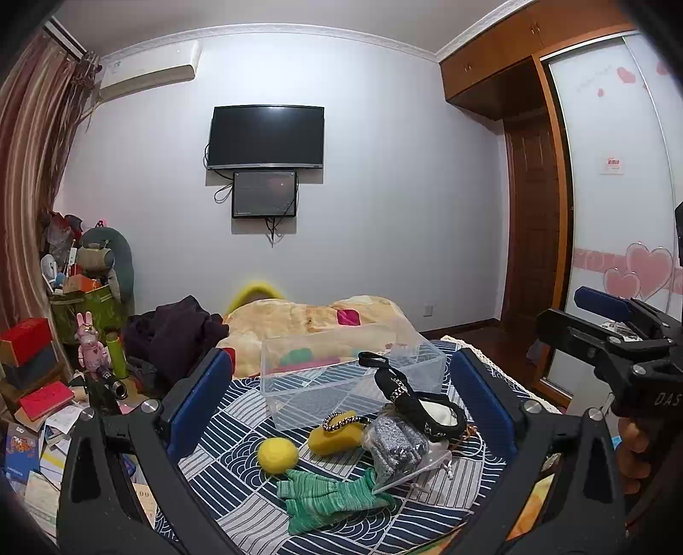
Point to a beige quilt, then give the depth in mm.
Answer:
[307,318], 894 mm

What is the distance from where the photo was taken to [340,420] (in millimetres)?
265

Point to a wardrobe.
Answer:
(615, 256)

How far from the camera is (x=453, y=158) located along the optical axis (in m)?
1.871

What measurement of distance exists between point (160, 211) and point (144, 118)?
725 mm

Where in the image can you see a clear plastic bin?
[342, 380]

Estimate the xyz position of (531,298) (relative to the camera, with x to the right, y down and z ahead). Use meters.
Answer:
(1.614, 0.187, 1.822)

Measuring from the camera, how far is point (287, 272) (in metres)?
1.663

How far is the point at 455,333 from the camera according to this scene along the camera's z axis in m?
2.151

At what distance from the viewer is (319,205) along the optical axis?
164.3 cm

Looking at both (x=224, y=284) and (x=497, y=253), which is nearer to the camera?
(x=224, y=284)

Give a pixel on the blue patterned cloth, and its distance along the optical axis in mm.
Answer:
(239, 431), 296 mm

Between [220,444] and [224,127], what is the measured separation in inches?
64.98

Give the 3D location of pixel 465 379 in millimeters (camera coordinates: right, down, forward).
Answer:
(51, 43, 95)

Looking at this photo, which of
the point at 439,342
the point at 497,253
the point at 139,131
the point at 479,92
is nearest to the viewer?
the point at 439,342

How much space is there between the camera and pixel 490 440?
68 millimetres

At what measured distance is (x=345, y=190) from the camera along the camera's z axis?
1676 millimetres

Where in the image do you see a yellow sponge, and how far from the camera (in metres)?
[337,436], 0.247 metres

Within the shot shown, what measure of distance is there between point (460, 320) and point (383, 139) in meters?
1.647

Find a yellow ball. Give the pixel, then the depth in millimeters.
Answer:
[278, 455], 231 millimeters

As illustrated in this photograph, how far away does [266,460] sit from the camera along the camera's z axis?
226mm

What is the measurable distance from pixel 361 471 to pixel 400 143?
1.952m

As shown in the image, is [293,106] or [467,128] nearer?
[293,106]
